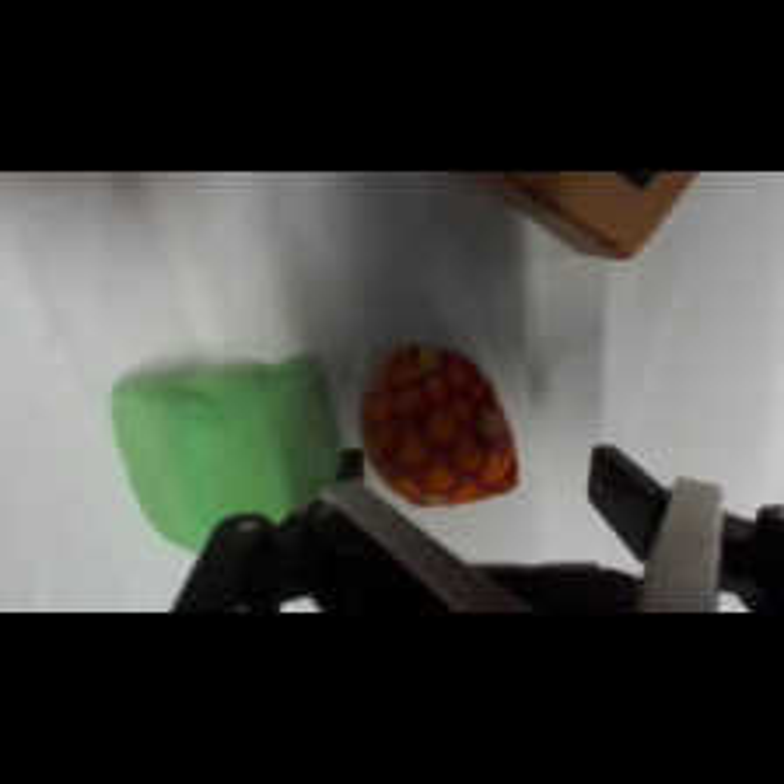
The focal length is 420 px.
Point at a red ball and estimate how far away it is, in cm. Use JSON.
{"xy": [439, 425], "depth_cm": 16.6}
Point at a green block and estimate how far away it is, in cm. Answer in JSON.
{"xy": [218, 446], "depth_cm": 16.9}
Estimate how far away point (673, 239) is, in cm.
18.3
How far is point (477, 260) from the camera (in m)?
0.185
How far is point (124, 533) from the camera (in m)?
0.231
